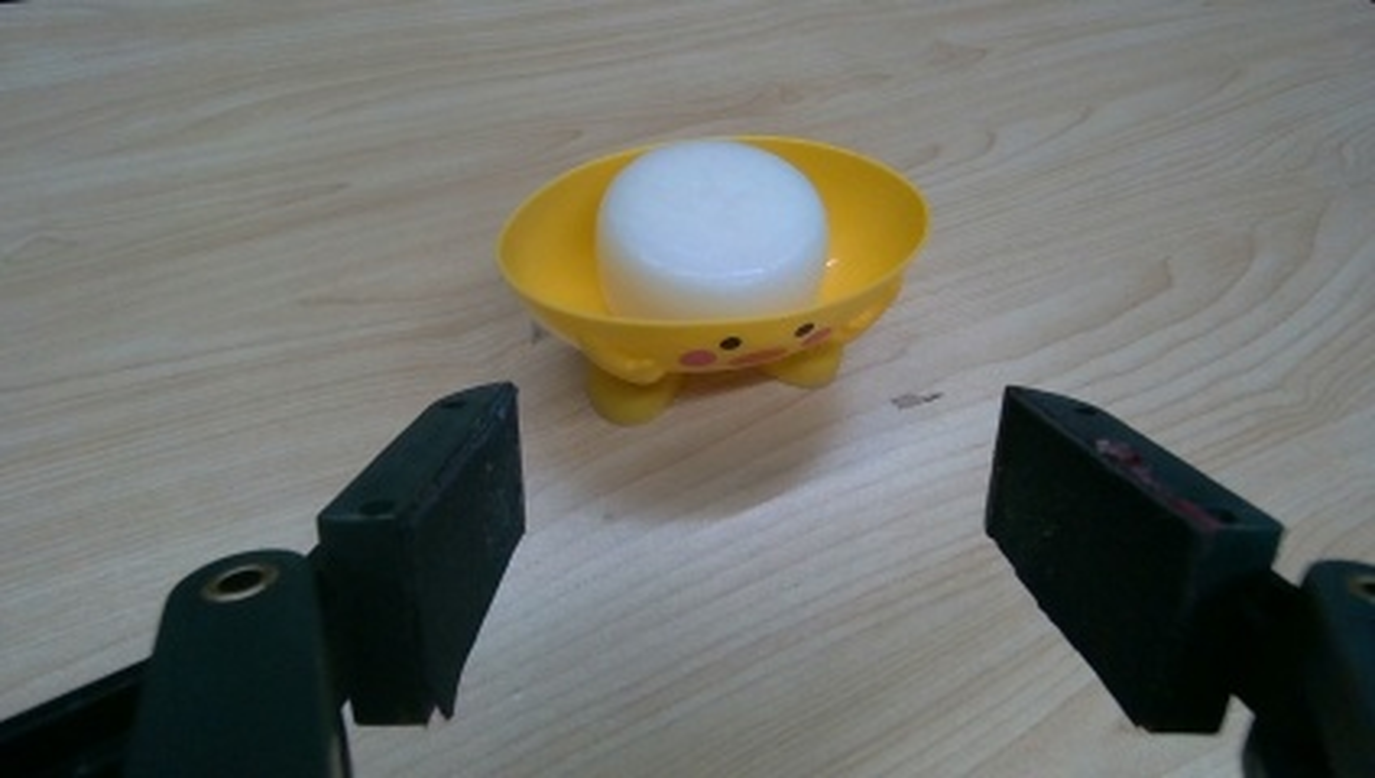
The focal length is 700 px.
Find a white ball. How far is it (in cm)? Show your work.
Location: (715, 215)
Edge pixels: (598, 230), (825, 230)
Apparent size = 825 − 598 = 227 px
Real size ≈ 6.2 cm
Depth = focal length × real size / apparent size = 700 × 6.2 / 227 = 19.1 cm
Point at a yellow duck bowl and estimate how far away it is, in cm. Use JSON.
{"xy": [643, 351], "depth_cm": 18.5}
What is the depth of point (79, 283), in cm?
23.7
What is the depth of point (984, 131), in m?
0.334
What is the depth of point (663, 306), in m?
0.184
